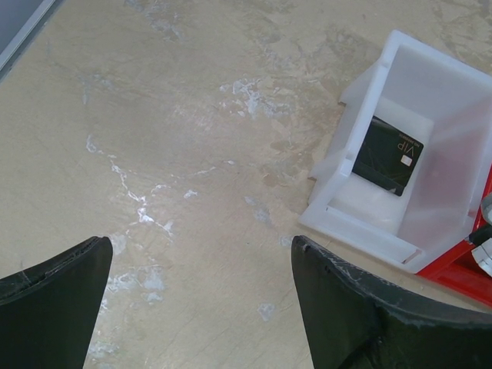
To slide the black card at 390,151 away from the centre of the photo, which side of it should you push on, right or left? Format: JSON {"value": "left"}
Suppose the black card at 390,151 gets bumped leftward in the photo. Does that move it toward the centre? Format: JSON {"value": "yes"}
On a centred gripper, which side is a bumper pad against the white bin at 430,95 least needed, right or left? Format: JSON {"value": "left"}
